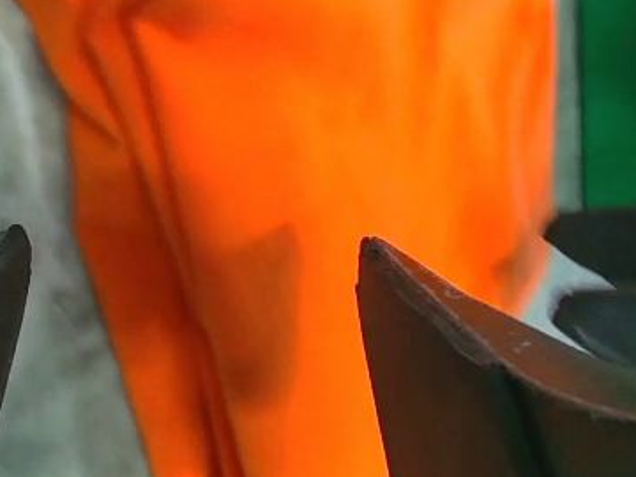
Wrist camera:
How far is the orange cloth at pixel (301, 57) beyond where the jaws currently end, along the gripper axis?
about 4.6 centimeters
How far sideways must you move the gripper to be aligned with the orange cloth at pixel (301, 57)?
right by 2.5 centimeters
